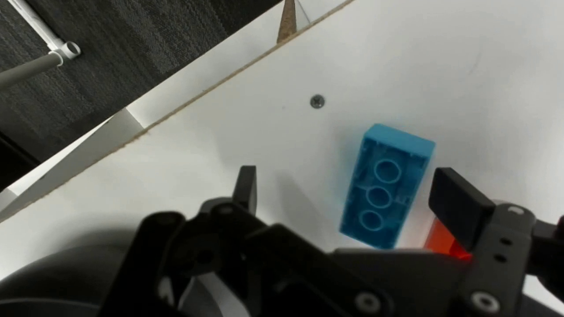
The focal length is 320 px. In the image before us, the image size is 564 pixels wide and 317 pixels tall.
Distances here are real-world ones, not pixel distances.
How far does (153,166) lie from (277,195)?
77 millimetres

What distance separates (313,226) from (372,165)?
0.071 meters

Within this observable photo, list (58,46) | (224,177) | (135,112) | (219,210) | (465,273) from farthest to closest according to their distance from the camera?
(58,46)
(135,112)
(224,177)
(219,210)
(465,273)

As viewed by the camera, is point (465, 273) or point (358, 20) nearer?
point (465, 273)

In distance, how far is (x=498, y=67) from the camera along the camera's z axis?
15.6 centimetres

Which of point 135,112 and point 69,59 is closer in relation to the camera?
point 135,112

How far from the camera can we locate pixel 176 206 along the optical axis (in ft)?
0.684

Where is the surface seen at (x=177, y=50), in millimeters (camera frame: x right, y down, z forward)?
(-315, -327, 967)

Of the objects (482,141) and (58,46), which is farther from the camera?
(58,46)

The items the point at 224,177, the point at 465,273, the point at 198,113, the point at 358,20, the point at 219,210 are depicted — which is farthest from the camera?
the point at 224,177

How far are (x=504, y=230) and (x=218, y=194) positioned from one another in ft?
0.494

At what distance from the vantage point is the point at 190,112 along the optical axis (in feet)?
0.570

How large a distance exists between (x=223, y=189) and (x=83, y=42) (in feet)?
3.330

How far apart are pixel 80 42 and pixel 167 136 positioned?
3.303 feet

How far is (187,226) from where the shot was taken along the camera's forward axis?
0.360 ft

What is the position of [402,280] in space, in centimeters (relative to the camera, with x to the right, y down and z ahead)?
(3.1, 3.1, 8.4)

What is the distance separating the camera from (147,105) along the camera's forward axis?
1.658ft

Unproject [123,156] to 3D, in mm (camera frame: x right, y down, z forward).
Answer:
(-94, -2, 190)

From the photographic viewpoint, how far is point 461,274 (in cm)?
7.8

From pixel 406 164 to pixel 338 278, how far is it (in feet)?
0.324

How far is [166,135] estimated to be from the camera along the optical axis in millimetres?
182

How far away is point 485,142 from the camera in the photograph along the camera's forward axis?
0.177m

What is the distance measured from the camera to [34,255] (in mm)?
237
